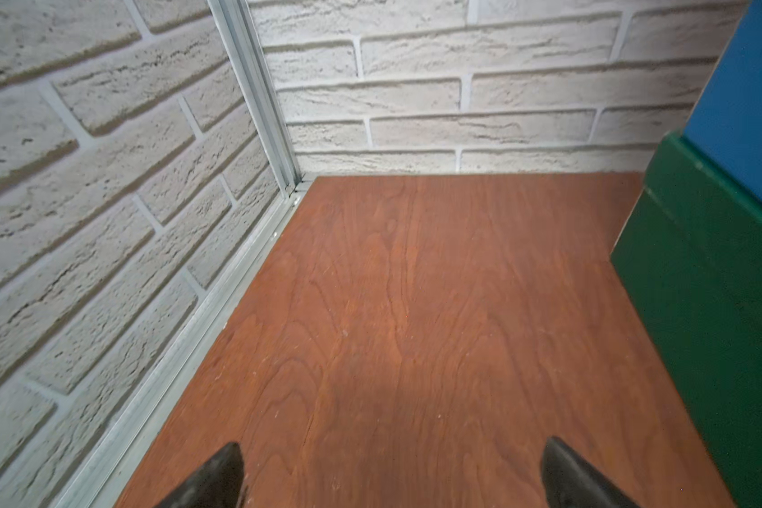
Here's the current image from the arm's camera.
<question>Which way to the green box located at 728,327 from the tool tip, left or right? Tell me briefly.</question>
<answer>I'm going with right.</answer>
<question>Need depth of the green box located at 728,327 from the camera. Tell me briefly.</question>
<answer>18.5 centimeters or so.</answer>
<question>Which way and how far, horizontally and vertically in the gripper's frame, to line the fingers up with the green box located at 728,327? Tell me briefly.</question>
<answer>The gripper should go 20.3 centimeters right and 2.2 centimeters down.</answer>
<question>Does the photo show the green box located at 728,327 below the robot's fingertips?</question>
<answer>No.</answer>
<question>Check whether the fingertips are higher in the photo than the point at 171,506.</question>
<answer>Yes.</answer>
